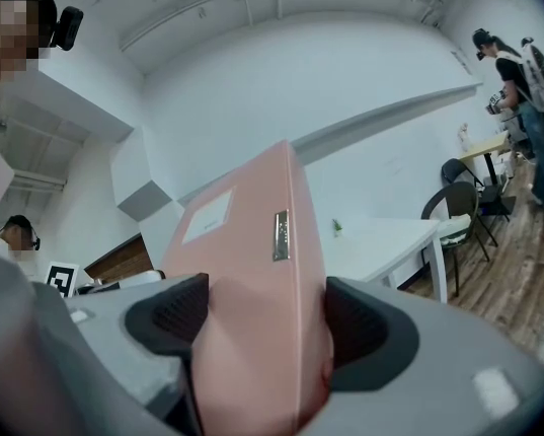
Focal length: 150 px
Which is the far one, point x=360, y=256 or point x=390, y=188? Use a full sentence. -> Between point x=390, y=188 and point x=360, y=256, the one that lies farther from the camera is point x=390, y=188.
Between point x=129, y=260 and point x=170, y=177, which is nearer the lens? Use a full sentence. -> In this photo, of point x=170, y=177 and point x=129, y=260, the one closer to the camera is point x=170, y=177.
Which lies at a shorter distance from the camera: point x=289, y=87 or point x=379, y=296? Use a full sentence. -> Of point x=289, y=87 and point x=379, y=296, the shallower in depth is point x=379, y=296.
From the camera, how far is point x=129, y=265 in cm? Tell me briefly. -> From the lens, point x=129, y=265 is about 115.3 cm away.
